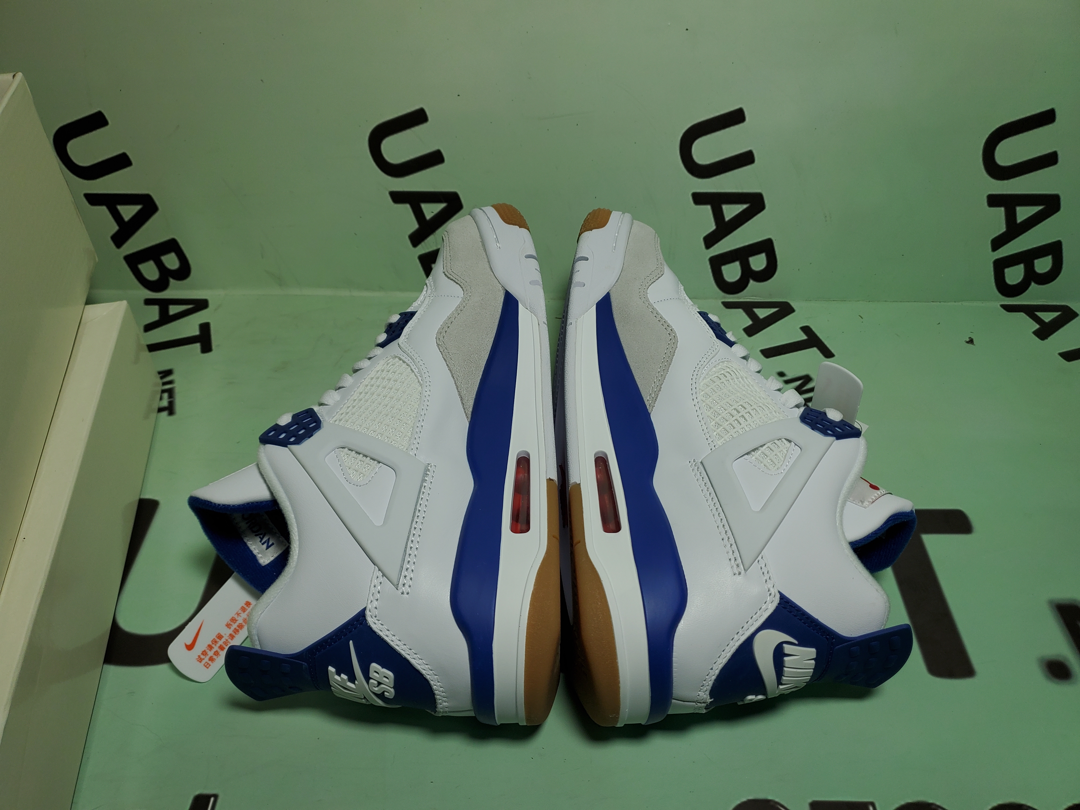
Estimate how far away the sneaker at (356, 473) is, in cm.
41.1
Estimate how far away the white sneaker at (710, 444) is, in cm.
41.4
